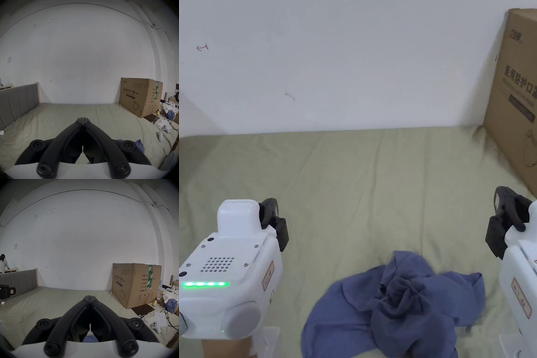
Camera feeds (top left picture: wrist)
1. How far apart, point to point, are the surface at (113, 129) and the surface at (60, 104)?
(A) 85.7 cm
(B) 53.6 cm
(A)
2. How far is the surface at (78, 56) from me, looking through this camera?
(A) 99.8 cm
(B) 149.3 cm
(A)
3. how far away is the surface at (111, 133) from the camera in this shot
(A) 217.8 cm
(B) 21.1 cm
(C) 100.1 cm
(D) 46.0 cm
(D)
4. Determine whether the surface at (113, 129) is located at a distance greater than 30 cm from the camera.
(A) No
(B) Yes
(B)
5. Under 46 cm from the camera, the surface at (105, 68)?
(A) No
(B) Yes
(A)
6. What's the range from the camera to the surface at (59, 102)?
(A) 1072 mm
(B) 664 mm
(A)
